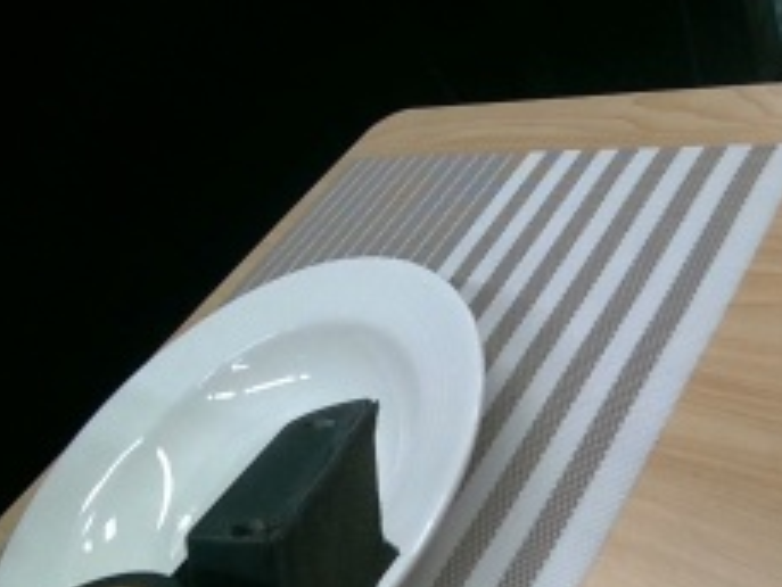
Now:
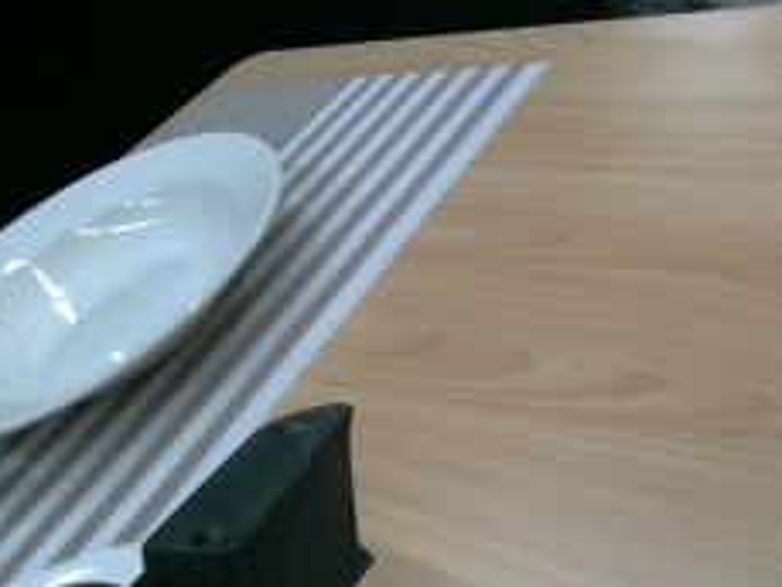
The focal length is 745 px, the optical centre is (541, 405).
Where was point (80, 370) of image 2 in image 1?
out of view
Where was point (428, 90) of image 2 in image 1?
[638, 178]
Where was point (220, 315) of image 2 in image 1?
hidden
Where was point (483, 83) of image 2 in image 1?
[718, 171]
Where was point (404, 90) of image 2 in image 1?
[602, 176]
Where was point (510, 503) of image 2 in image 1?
out of view
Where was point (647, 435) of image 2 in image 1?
out of view
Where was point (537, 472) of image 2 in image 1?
out of view
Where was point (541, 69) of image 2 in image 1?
out of view
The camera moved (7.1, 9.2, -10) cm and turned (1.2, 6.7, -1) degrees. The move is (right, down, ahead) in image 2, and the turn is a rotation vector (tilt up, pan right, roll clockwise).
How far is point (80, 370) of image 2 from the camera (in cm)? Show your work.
Same point in image 1: out of view, so can't triangulate
Estimated depth ~ 35.4 cm
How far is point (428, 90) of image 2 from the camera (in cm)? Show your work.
Same point in image 1: (638, 178)
Lens distortion: small
With the camera's turn undone = (638, 178) rotated by (-1.2, -6.7, 1) degrees = (554, 198)
Disparity in x = 554 - 428 = 126 px
Pixels from centre = 554 - 541 = 13 px
Depth = (focal length * move right - pixels from centre * move ahead) / disparity = (745 * 7.1 - 13 * (-10)) / 126 = (5289.5 - (-130)) / 126 = 5419.5 / 126 = 43.0 cm
